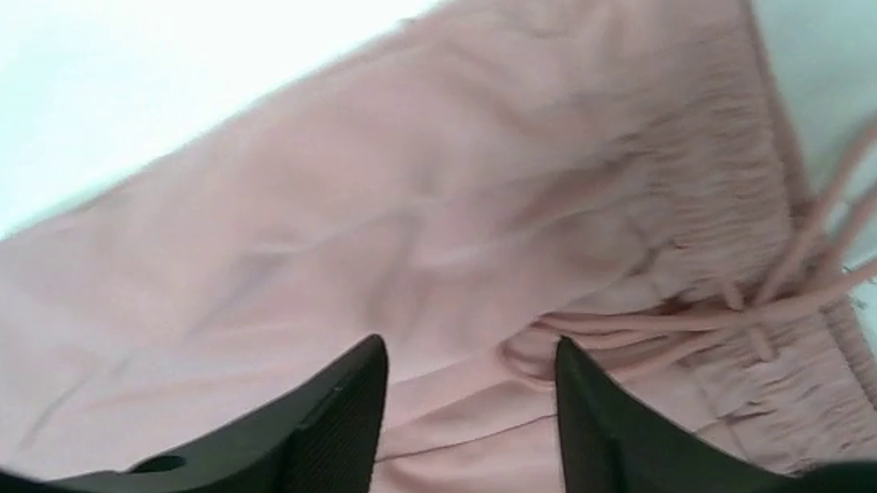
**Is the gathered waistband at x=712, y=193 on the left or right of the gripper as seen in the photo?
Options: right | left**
right

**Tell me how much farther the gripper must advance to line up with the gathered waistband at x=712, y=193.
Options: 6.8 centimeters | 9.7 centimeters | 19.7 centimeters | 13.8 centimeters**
6.8 centimeters

